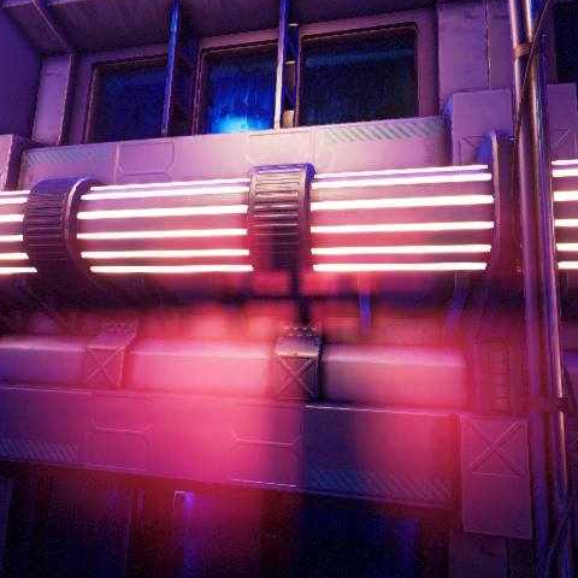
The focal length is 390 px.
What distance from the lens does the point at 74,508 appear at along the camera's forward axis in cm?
402

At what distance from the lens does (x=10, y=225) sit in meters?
3.23

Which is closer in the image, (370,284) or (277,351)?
(370,284)

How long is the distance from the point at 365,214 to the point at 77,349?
10.2 feet

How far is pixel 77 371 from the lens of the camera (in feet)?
12.5

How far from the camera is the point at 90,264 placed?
319cm

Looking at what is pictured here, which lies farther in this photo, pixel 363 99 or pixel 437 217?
pixel 363 99

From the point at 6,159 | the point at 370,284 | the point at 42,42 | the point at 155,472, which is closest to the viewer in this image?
the point at 370,284

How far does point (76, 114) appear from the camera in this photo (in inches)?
184

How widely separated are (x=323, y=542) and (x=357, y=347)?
1.81 meters

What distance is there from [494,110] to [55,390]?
14.3ft

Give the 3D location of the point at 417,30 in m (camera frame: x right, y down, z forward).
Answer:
(1.32, -2.65, 3.99)

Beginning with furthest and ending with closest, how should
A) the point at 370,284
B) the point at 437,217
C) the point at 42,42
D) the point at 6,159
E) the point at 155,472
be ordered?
the point at 42,42 → the point at 6,159 → the point at 155,472 → the point at 370,284 → the point at 437,217

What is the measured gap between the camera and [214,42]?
4.42 m

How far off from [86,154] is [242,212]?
83.9 inches

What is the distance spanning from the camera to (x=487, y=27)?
3.64m

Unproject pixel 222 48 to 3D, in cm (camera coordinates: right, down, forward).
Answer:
(-75, -271, 444)

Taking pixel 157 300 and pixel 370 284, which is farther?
pixel 157 300

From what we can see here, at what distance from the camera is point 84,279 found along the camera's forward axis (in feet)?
10.5

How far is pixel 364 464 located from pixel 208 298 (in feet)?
6.18

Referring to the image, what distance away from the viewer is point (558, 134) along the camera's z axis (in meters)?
2.80

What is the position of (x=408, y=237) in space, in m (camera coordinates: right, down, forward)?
(0.80, -0.34, 2.54)

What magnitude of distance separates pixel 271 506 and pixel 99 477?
5.88ft
